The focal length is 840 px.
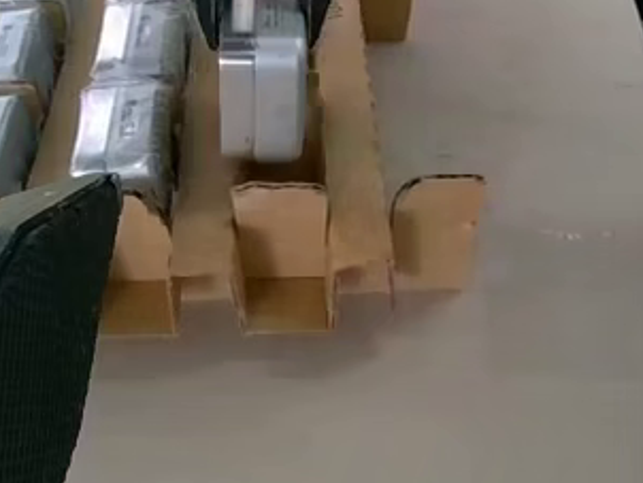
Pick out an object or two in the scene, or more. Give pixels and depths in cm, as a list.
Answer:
- cardboard divider tray [286, 237]: 22.9 cm

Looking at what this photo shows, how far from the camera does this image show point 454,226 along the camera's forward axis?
0.751 ft

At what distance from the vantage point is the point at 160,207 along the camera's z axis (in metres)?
0.224

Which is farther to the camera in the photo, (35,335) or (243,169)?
(243,169)

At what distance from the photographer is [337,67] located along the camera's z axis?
268mm

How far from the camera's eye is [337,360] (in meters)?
0.239

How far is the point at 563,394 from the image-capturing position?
229mm

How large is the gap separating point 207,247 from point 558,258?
0.355 feet

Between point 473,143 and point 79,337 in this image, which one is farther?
point 473,143

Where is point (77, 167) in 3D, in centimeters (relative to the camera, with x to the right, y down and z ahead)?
(-6.5, -2.0, 22.6)

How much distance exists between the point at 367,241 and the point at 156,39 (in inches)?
3.87

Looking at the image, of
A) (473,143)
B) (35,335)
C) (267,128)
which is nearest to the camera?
(35,335)

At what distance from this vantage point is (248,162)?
0.242m

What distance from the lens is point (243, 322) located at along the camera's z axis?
0.236 metres

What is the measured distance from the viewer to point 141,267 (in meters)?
0.232

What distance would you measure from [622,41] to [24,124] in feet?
0.768

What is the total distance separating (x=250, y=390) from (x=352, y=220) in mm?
54

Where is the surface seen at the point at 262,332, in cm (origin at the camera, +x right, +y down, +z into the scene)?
(-1.6, 2.4, 23.2)
